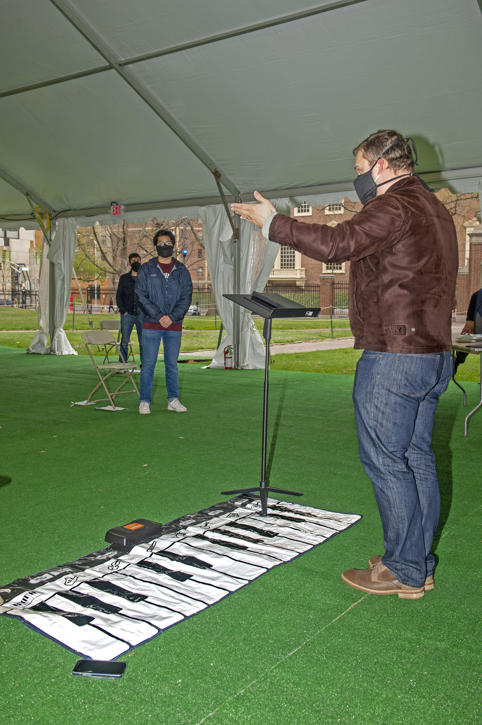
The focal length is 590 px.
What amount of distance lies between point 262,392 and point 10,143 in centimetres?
613

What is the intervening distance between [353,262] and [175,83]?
6226 mm

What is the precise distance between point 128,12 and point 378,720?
698 cm

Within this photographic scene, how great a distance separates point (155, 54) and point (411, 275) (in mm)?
6123

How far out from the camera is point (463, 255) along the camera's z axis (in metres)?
24.8

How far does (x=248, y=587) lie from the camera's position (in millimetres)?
2562

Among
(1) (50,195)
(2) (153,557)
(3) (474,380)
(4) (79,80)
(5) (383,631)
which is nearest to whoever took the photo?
(5) (383,631)

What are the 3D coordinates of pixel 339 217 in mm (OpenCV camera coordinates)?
(5195, -7629, 31250)

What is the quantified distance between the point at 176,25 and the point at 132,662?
6.60m

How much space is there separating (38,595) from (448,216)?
224cm

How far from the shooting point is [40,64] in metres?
7.79

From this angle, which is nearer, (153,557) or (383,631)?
(383,631)

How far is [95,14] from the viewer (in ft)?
21.7

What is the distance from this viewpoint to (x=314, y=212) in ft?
109

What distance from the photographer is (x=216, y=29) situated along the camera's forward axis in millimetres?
6527

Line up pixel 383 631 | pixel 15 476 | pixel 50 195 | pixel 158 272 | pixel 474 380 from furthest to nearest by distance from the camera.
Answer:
pixel 50 195 > pixel 474 380 > pixel 158 272 > pixel 15 476 > pixel 383 631

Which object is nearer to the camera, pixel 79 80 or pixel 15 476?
pixel 15 476

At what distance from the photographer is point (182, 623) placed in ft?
7.41

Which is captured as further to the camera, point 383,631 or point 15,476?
point 15,476

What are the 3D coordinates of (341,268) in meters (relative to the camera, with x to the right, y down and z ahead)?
(5.62, -5.22, 33.03)

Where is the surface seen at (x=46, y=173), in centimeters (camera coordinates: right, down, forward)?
(-354, -344, 1078)

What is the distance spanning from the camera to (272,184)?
956 centimetres

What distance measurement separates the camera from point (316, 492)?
3873 mm
